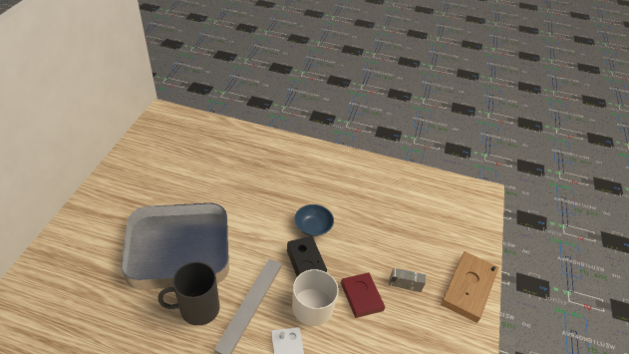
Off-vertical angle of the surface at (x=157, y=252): 90°
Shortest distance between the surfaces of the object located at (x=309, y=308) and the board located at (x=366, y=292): 3.5 centimetres
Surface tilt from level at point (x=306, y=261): 8°
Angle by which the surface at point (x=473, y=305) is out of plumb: 90°
